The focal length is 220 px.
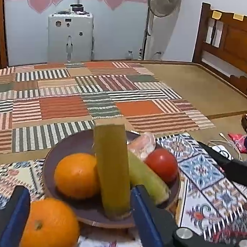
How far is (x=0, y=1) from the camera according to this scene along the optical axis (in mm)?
1490

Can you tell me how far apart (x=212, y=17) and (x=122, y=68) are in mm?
874

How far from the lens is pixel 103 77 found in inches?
45.93

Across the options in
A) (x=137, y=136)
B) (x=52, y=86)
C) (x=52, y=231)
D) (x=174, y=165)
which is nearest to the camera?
(x=52, y=231)

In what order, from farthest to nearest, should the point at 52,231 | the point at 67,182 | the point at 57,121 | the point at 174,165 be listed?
the point at 57,121 > the point at 174,165 > the point at 67,182 > the point at 52,231

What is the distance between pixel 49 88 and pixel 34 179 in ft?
2.49

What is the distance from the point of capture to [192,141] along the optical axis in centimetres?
43.4

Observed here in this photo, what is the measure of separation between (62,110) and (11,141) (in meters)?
0.24

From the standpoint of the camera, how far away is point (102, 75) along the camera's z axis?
3.897 ft

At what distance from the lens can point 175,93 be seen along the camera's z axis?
3.683ft

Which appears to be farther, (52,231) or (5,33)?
(5,33)

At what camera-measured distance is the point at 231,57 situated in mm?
1402

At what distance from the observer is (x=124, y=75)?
48.60 inches

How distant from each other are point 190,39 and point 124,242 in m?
1.89

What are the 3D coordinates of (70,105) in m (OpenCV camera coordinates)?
(-0.213, -0.071, 0.869)

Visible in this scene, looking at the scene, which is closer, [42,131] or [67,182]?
[67,182]

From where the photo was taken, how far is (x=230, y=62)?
1.43 meters

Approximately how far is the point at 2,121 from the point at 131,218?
0.66 m

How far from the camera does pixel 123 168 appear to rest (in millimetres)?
244

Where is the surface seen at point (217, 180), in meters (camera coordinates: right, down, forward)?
(0.164, 0.093, 0.347)

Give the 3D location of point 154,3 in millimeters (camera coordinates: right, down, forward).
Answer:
(287, -974, 1616)

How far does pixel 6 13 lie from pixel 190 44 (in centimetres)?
166.3

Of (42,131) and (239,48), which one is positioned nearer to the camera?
(42,131)
